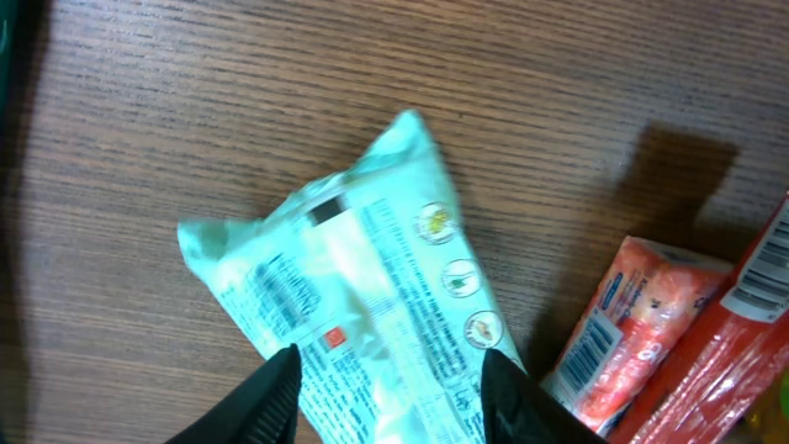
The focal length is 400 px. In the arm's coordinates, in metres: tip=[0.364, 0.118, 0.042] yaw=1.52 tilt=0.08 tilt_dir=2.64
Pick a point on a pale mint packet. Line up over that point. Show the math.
Pale mint packet: pixel (369, 286)
Spot straight below the gripper: (387, 296)
Gap right in the picture ≈ -0.005 m
Gap up in the picture ≈ 0.004 m
Picture right, in the arm's axes = (cos(yaw), sin(yaw)) = (cos(1.52), sin(1.52)) = (0.051, 0.999)
Picture up, in the arm's axes = (-sin(yaw), cos(yaw)) = (-0.999, 0.051)
Move = gap right × picture right + gap up × picture up = -0.005 × (0.051, 0.999) + 0.004 × (-0.999, 0.051) = (-0.004, -0.005) m
Target = tip + move = (0.364, 0.118) + (-0.004, -0.005) = (0.360, 0.113) m
Length of the move = √((-0.004)² + (-0.005)²) = 0.006 m
Lined up already (within 0.02 m)? 0.006 < 0.02, so yes
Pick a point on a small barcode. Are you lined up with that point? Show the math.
Small barcode: pixel (277, 296)
Spot straight below the gripper: (387, 296)
Gap right in the picture ≈ -0.033 m
Gap up in the picture ≈ 0.000 m
Picture right, in the arm's axes = (cos(yaw), sin(yaw)) = (cos(1.52), sin(1.52)) = (0.051, 0.999)
Picture up, in the arm's axes = (-sin(yaw), cos(yaw)) = (-0.999, 0.051)
Move = gap right × picture right + gap up × picture up = -0.033 × (0.051, 0.999) + 0.000 × (-0.999, 0.051) = (-0.002, -0.033) m
Target = tip + move = (0.364, 0.118) + (-0.002, -0.033) = (0.362, 0.085) m
Length of the move = √((-0.002)² + (-0.033)²) = 0.033 m
Lined up (within 0.02 m)? 0.033 ≥ 0.02, so no
